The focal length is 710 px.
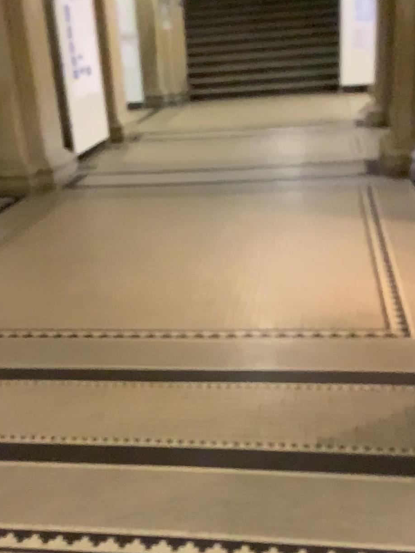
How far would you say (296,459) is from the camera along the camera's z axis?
7.87 feet

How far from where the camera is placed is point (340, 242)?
460 centimetres

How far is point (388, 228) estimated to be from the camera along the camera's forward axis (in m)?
4.82

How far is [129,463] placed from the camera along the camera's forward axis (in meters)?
2.45

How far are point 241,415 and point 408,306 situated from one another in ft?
4.28

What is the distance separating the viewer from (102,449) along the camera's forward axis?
2.53 m

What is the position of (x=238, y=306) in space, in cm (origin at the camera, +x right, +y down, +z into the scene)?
(16, 16, 372)

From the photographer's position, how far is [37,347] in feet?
11.1

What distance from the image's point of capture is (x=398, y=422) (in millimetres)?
2577

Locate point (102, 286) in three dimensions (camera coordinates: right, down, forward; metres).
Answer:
(-0.62, 0.06, 4.15)

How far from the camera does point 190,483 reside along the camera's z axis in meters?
2.31

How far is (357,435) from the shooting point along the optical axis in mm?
2514

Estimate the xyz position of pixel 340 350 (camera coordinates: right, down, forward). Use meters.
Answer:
(0.59, 0.33, 3.17)
